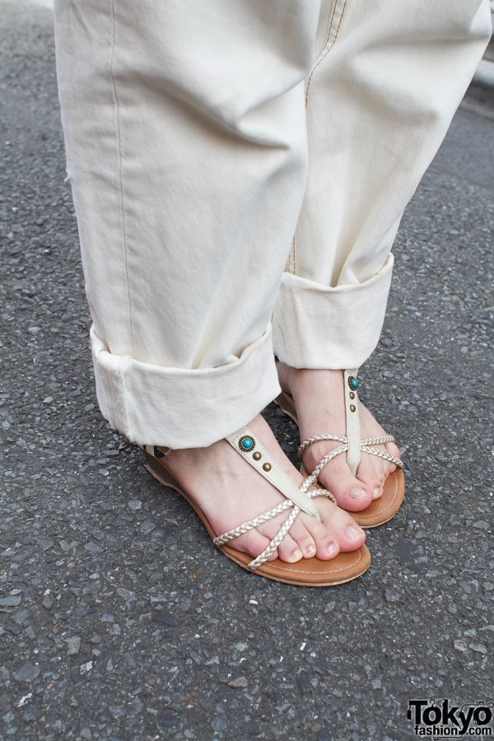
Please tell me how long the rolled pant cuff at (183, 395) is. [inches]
5.7 inches
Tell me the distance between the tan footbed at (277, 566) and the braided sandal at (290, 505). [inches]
2.1 inches
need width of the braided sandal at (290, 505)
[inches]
3.8 inches
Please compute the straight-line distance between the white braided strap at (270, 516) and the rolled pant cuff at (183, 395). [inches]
5.6 inches
